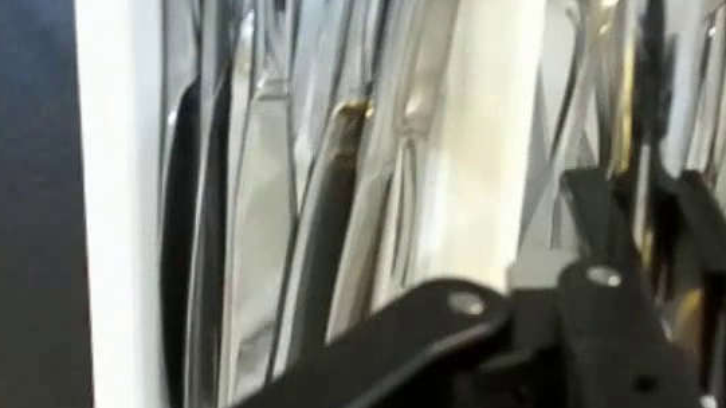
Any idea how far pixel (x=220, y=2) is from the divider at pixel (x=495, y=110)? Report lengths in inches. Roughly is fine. Roughly 3 inches.
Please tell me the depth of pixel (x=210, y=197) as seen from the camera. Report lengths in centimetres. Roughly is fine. Roughly 26 centimetres.
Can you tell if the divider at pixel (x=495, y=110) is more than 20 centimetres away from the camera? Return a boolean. True
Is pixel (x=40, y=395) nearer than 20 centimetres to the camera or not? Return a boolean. False
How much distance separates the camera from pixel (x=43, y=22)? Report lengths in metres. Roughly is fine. Roughly 0.26 metres.
